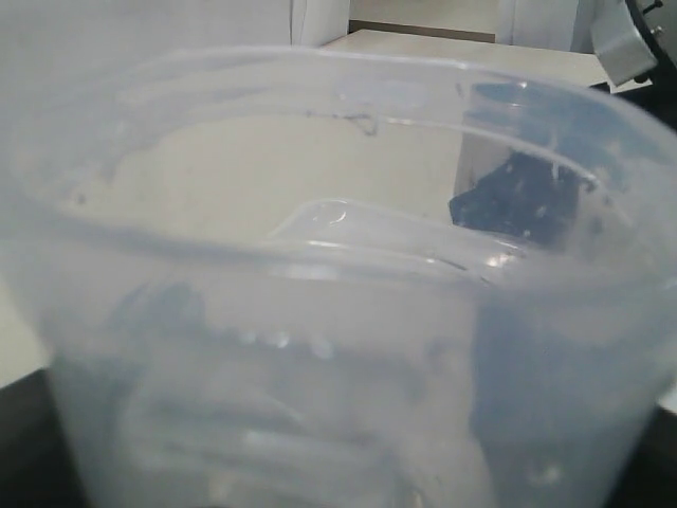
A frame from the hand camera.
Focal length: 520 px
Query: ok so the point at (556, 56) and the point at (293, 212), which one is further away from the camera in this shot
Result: The point at (556, 56).
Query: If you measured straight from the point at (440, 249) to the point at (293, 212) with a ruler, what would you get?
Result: Approx. 0.107 metres.
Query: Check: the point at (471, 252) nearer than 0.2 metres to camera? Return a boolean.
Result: False
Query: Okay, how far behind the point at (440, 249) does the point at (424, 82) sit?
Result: Approx. 0.320 metres.
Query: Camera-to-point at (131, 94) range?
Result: Approx. 0.540 metres.
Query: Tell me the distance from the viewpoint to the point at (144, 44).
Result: Approx. 0.543 metres.
